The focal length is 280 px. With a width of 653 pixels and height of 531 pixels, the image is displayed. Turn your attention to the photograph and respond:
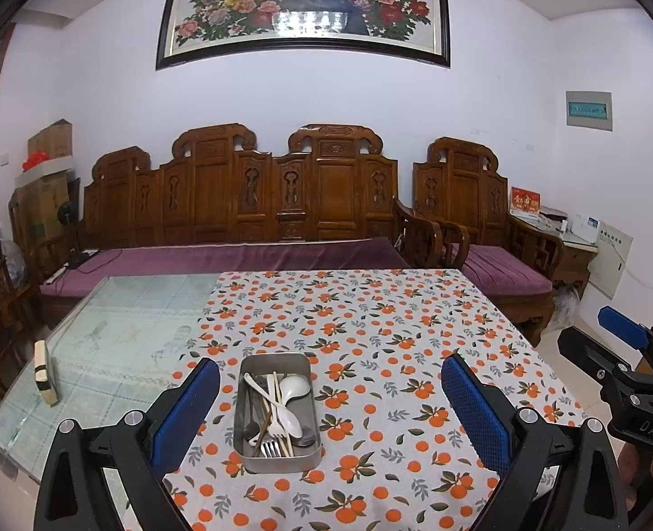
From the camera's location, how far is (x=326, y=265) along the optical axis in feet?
4.05

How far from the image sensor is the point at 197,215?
4.784ft

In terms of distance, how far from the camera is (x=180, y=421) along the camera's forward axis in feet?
0.24

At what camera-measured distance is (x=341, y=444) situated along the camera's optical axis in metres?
0.36

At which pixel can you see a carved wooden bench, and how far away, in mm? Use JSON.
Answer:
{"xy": [242, 209], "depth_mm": 1472}

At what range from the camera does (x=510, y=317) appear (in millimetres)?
1099

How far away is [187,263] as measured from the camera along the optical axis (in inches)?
48.36

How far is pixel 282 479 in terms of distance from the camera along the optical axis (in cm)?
29.9

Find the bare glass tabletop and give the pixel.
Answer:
(121,335)

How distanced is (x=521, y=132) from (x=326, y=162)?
4.656ft

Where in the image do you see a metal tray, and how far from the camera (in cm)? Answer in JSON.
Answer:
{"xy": [280, 458], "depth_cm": 28.8}

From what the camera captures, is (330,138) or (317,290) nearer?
(317,290)

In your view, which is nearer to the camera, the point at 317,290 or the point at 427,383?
the point at 427,383

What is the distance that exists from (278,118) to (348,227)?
74.7 cm

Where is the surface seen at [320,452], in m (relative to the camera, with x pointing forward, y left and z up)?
(0.322, 0.010, -0.260)

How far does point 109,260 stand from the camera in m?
1.26

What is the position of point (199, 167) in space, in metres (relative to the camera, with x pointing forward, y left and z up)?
(1.410, 0.736, 0.572)

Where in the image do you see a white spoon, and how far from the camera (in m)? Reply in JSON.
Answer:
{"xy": [294, 387], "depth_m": 0.445}

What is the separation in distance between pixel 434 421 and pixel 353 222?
1238 mm

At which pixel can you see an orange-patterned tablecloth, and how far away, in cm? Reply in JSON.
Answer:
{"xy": [377, 335], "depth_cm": 61.2}

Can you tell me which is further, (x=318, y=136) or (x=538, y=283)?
(x=318, y=136)
